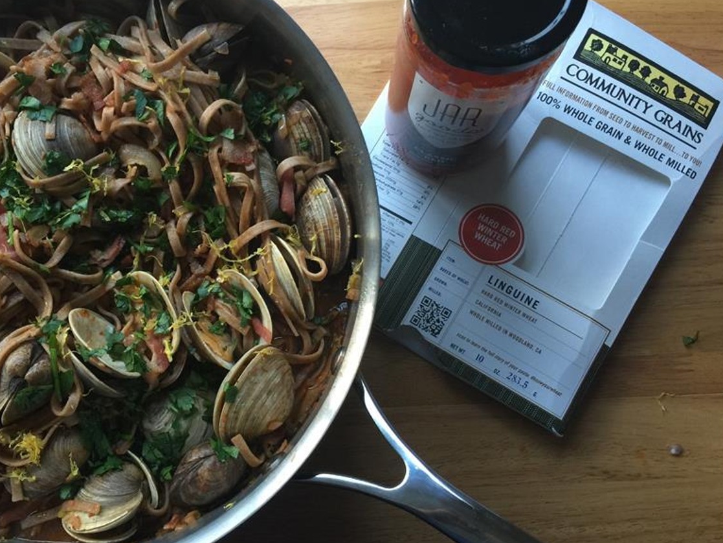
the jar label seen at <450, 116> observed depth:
533 millimetres
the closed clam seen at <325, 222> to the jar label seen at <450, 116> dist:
83 millimetres
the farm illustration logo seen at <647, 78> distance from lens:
620 millimetres
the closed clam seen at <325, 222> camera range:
536 millimetres
